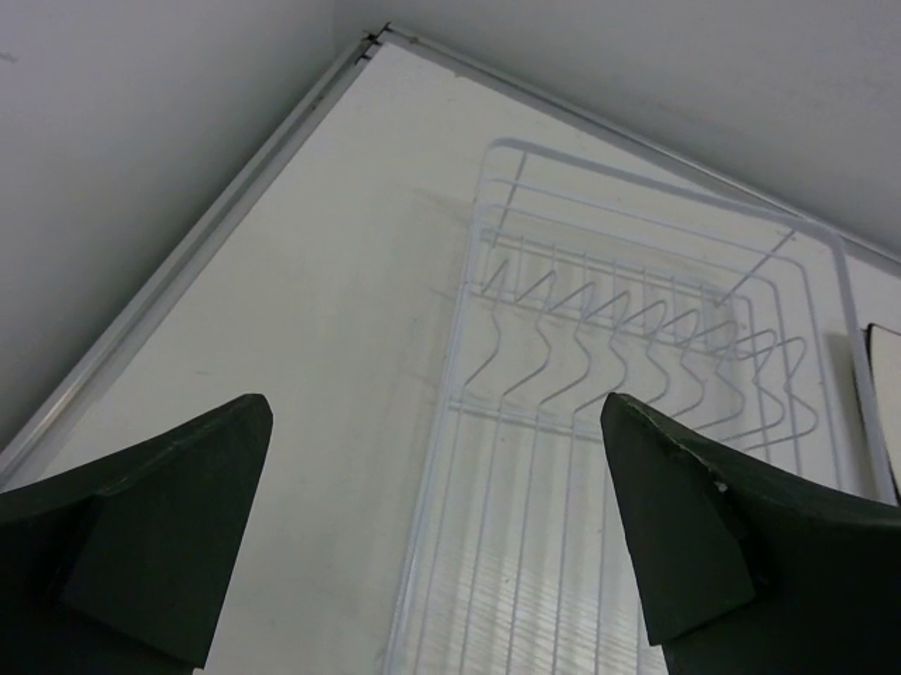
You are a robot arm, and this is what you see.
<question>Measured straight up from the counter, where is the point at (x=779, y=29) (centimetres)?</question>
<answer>12.7 centimetres</answer>
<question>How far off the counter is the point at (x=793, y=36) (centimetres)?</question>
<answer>12.7 centimetres</answer>
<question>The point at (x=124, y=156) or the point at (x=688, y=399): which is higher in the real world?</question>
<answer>the point at (x=124, y=156)</answer>
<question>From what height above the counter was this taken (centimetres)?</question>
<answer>41.0 centimetres</answer>
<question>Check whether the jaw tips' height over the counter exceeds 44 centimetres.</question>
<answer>nope</answer>
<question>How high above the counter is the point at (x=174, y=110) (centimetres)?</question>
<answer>3.8 centimetres</answer>
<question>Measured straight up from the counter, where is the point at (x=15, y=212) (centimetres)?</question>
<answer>7.8 centimetres</answer>
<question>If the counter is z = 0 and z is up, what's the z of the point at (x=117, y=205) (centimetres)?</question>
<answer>1.7 centimetres</answer>
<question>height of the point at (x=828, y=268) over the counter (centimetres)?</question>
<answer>0.0 centimetres</answer>
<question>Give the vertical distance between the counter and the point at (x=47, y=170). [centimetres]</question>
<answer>8.3 centimetres</answer>
